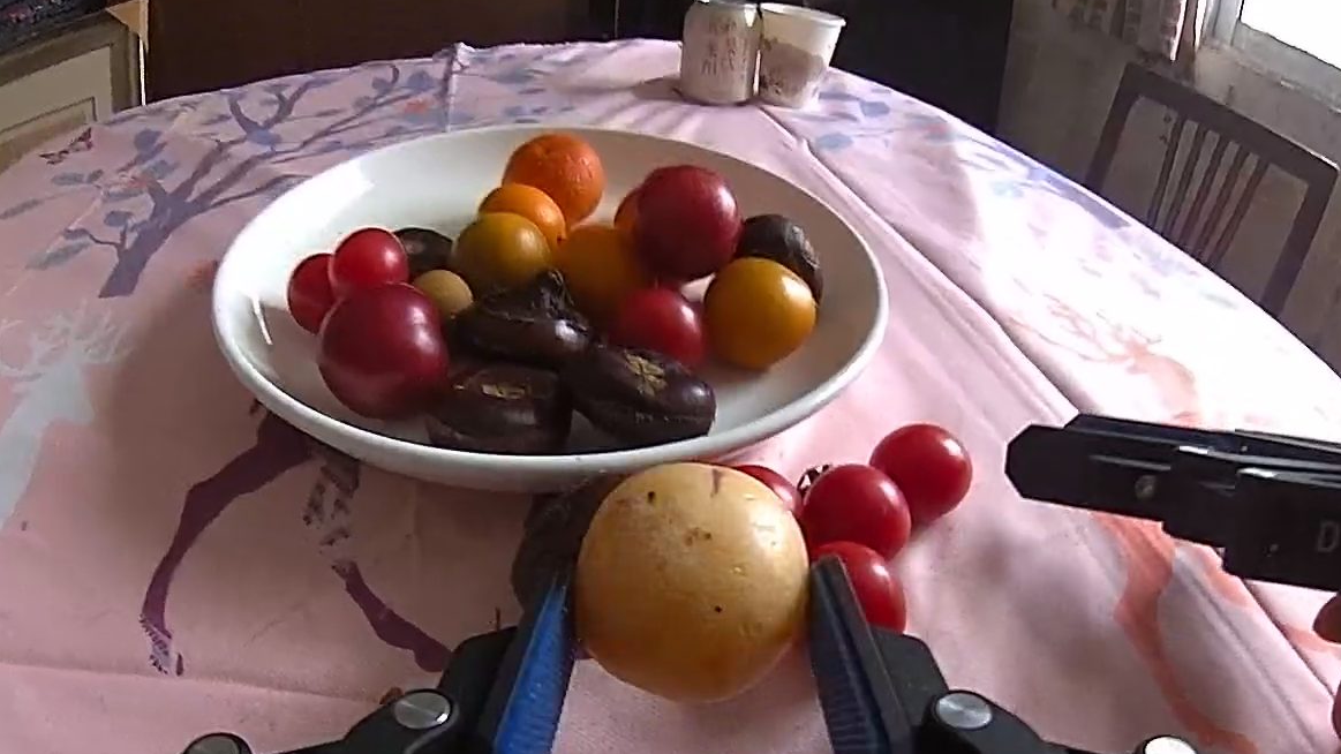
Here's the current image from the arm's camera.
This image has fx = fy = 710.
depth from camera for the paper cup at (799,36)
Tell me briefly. From the lens, the paper cup at (799,36) is about 21.0 inches away.
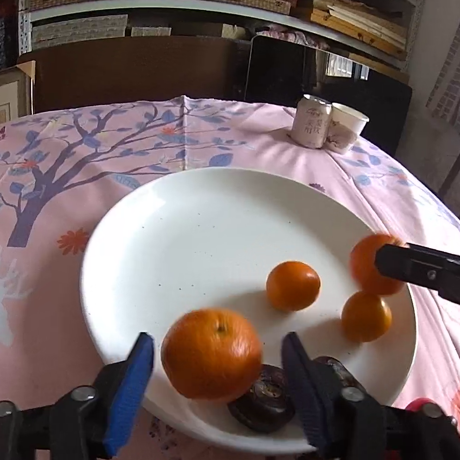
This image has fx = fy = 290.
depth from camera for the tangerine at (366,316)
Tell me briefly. From the lens, the tangerine at (366,316) is about 6.9 inches away.
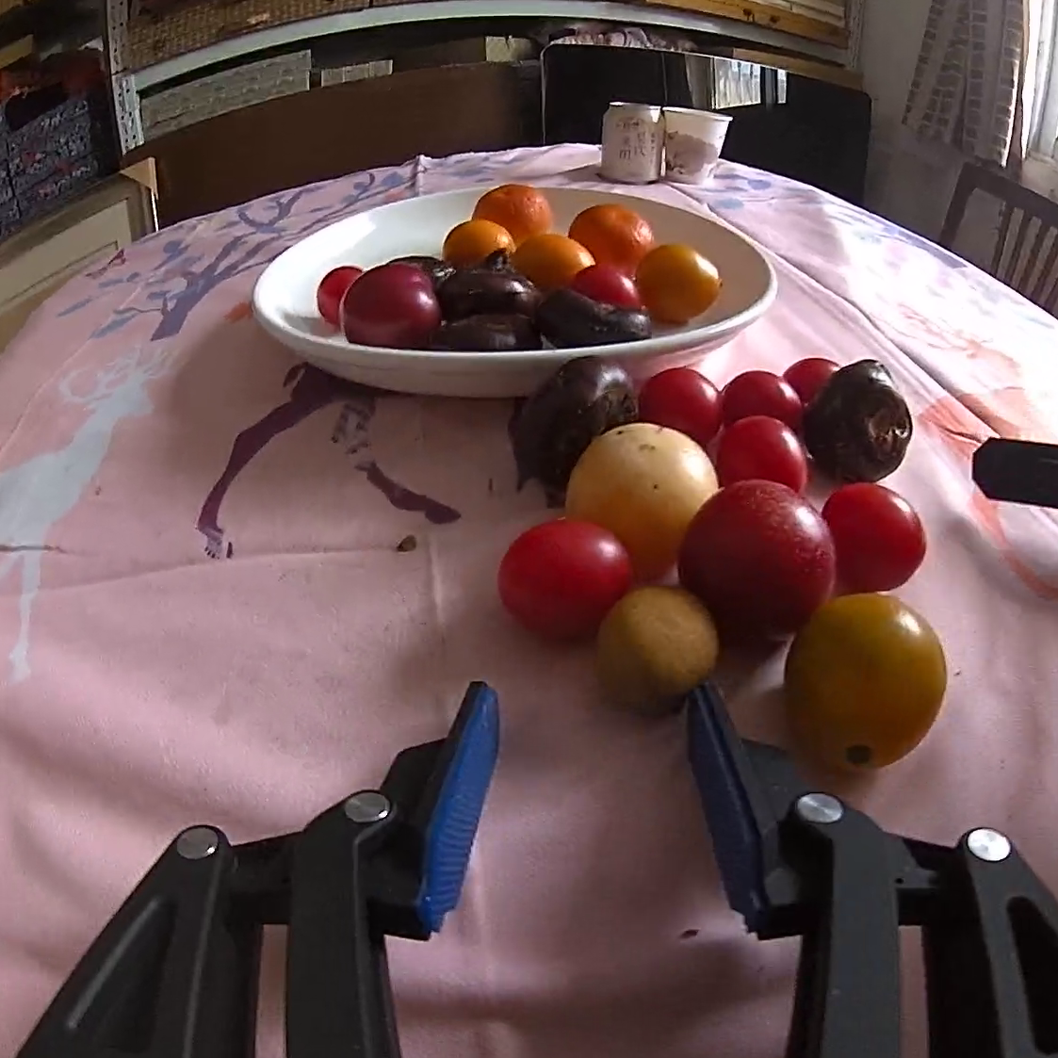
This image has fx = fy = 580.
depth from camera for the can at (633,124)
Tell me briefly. From the lens, the can at (633,124) is about 18.5 inches away.
